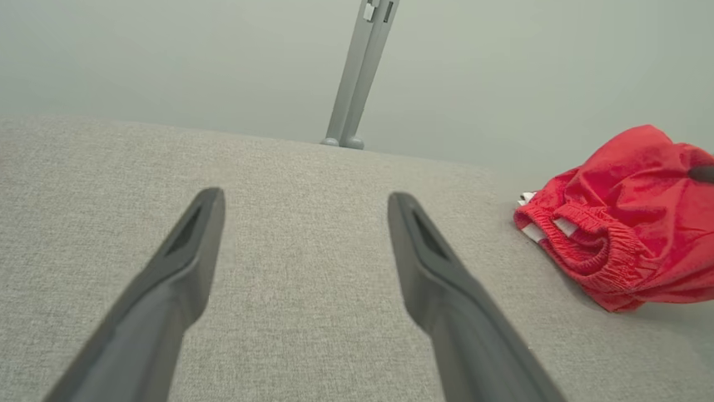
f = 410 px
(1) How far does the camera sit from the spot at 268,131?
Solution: 728 mm
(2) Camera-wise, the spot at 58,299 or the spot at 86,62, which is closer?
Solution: the spot at 58,299
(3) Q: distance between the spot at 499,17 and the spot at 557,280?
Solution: 557 mm
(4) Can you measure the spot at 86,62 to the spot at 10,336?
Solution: 560 mm
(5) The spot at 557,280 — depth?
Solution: 351 mm
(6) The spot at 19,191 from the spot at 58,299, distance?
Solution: 106 mm
